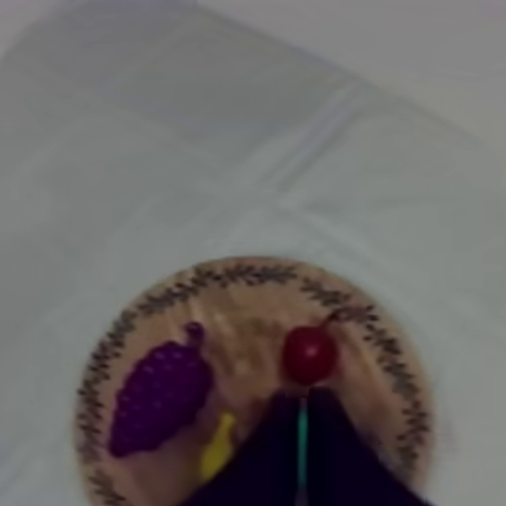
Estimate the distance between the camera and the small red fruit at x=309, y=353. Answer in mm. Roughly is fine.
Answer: About 448 millimeters.
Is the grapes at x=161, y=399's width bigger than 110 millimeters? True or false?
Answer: False
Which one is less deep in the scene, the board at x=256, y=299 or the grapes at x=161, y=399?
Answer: The grapes are nearer.
